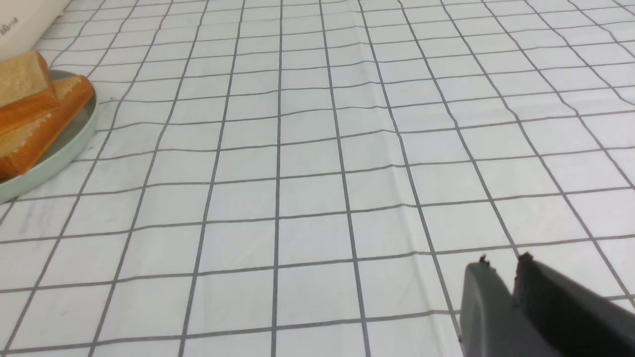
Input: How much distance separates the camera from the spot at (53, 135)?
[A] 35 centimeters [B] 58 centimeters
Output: A
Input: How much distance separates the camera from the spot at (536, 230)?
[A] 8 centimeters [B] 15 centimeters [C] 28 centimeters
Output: C
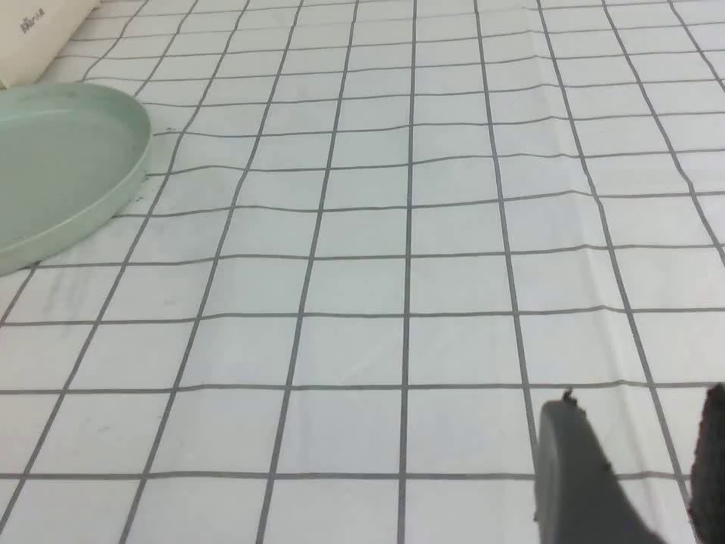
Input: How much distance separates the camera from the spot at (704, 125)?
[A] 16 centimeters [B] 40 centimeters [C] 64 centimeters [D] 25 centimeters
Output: B
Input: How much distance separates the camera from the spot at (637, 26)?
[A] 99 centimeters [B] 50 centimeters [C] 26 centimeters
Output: B
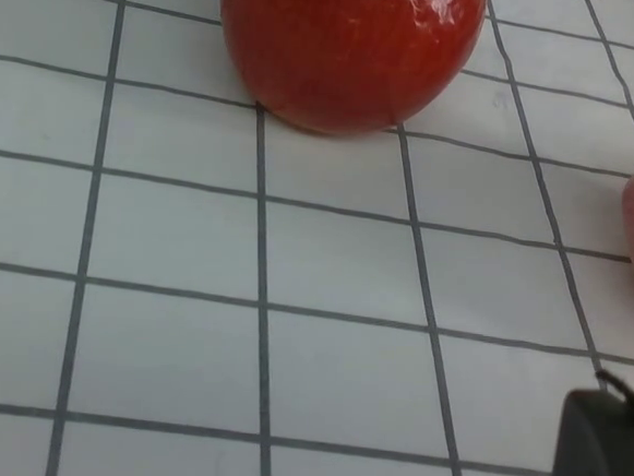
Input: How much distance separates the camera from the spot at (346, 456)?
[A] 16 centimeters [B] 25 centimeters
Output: B
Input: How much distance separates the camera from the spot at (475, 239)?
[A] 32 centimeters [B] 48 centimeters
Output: A
